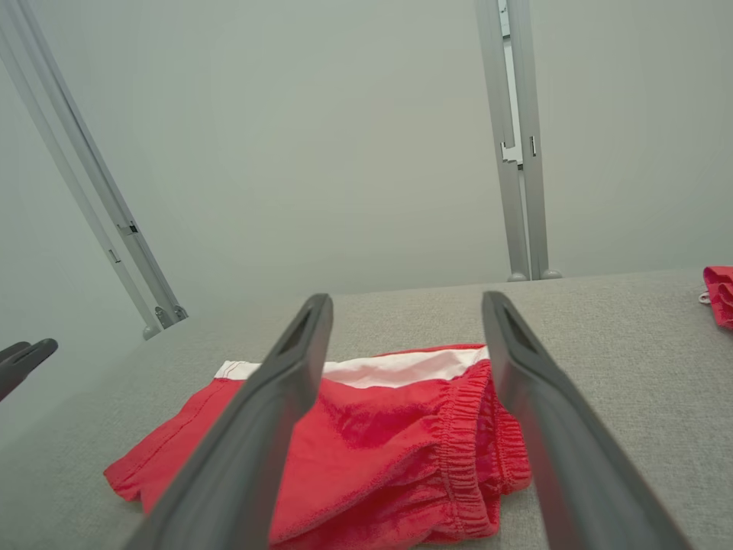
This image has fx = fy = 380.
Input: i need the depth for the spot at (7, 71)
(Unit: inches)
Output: 31.9 inches
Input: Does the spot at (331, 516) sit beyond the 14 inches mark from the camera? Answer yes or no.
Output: no
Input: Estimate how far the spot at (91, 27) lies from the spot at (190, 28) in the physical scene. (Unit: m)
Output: 0.272 meters
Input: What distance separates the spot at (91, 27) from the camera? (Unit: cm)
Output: 83.8 centimeters
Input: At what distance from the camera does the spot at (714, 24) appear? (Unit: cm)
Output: 47.7 centimeters
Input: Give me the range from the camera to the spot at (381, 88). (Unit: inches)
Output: 26.9 inches
